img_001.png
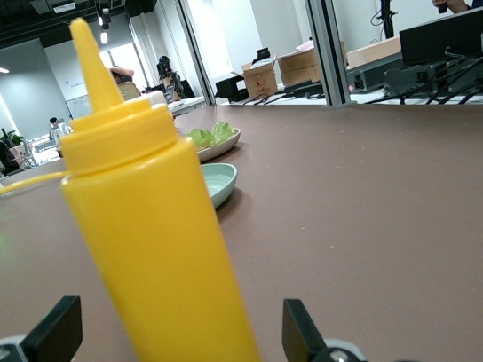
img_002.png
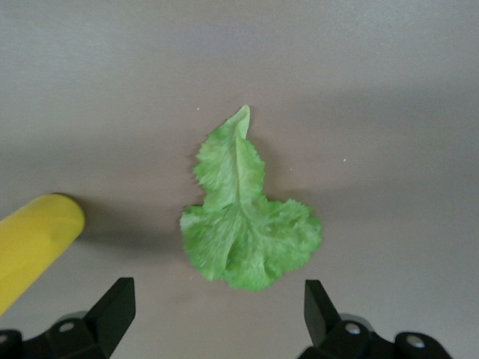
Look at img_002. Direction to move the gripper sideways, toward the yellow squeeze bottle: left.
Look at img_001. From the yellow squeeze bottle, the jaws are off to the right as seen in the photo.
